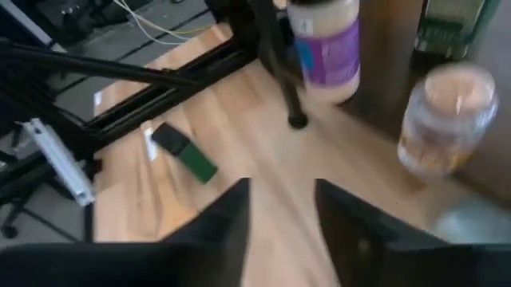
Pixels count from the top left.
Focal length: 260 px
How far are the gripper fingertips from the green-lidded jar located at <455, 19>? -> 19.8 cm.
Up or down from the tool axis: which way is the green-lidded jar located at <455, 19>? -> Up.
